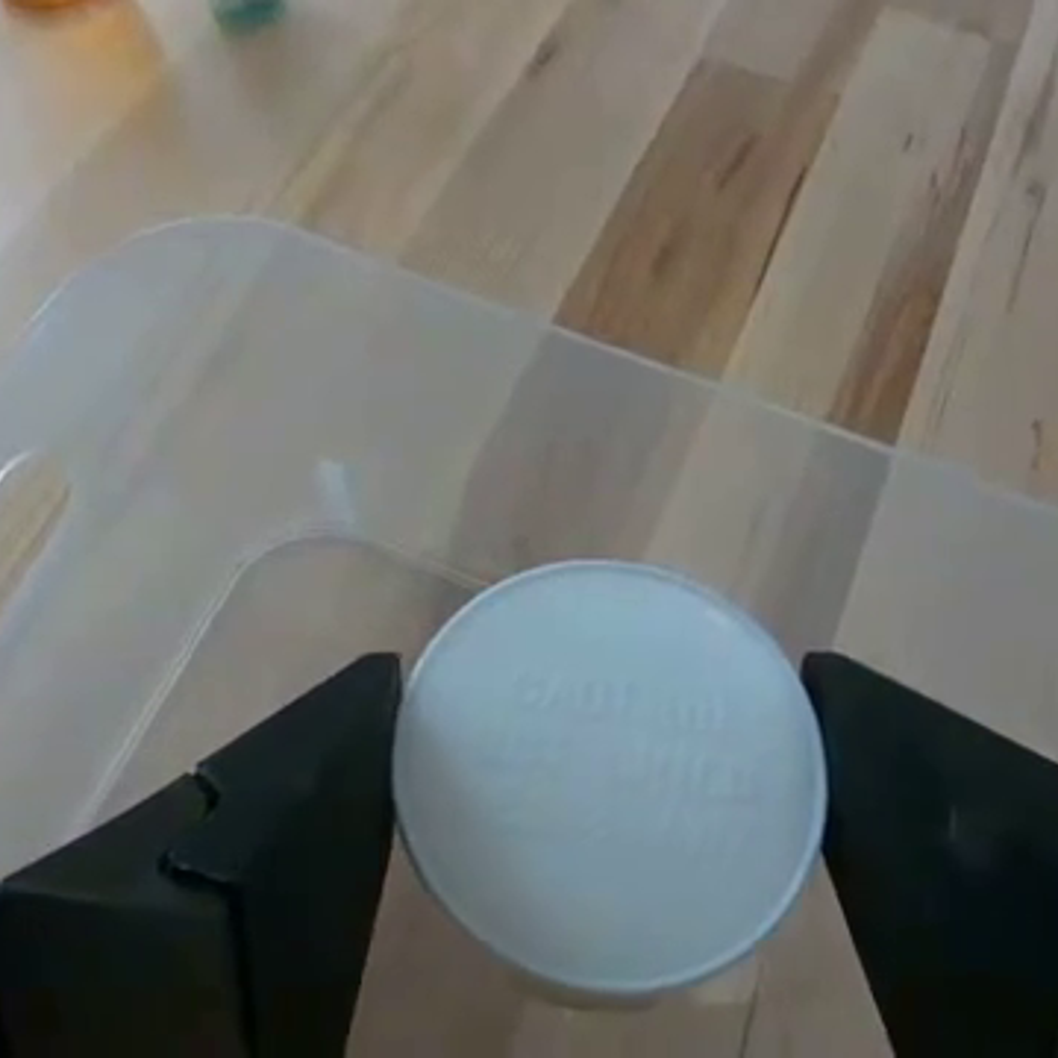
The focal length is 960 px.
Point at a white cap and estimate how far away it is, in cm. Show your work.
Pixel: (609, 736)
Endpoints: (609, 562), (609, 997)
Apparent size = 997 - 562 = 435 px
True size ≈ 4.3 cm
Distance = focal length × true size / apparent size = 960 × 4.3 / 435 = 9.5 cm
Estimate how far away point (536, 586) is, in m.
0.103
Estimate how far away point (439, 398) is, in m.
0.231
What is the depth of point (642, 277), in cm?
25.0
